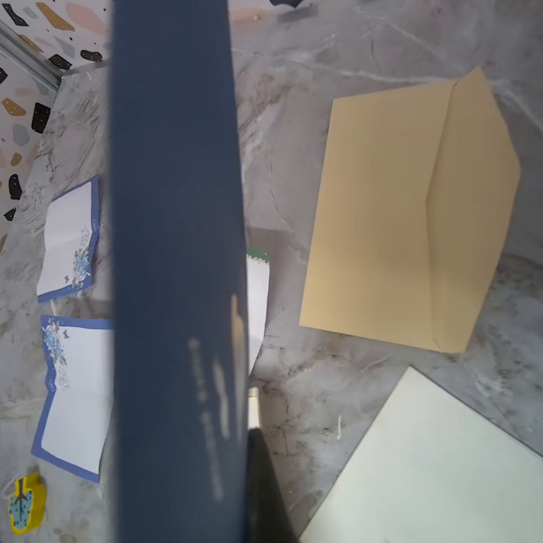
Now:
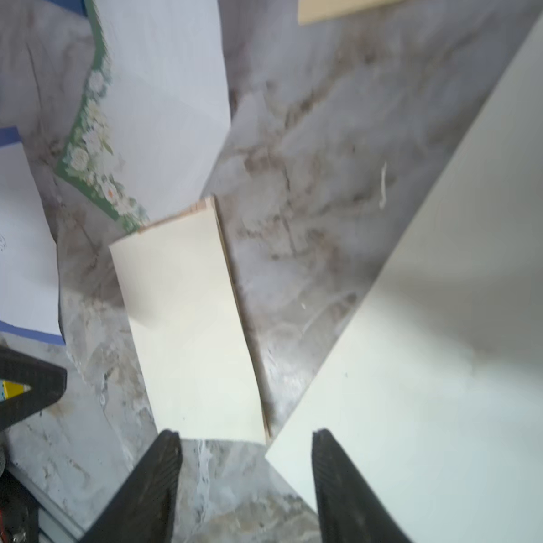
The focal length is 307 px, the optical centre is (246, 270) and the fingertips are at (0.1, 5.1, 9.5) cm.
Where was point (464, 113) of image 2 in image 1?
[378, 401]
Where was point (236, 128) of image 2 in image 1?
[260, 365]
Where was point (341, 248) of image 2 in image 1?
[316, 458]
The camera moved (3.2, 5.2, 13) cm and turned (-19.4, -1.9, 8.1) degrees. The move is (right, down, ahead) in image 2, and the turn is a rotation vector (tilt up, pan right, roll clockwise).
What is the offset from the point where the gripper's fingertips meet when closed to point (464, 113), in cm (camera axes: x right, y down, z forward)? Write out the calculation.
Same point in image 1: (378, 401)
Lens distortion: small, but non-square pixels can throw off triangulation
Depth ≈ 11.8 cm
Right of the camera ≈ 8.4 cm
Down from the camera ≈ -5.6 cm
From the fingertips = (right, down, depth) - fingertips = (8.4, -5.6, 11.8) - (0.1, 5.1, 9.5) = (8.3, -10.7, 2.3) cm
Would the fingertips close on that exact spot? no
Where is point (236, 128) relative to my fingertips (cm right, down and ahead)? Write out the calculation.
Same point in image 1: (260, 365)
Lens distortion: small, but non-square pixels can throw off triangulation
Depth ≈ 16.6 cm
Right of the camera ≈ -0.6 cm
Down from the camera ≈ -7.2 cm
From the fingertips = (right, down, depth) - fingertips = (-0.6, -7.2, 16.6) - (0.1, 5.1, 9.5) = (-0.7, -12.3, 7.1) cm
Would the fingertips close on that exact spot? no
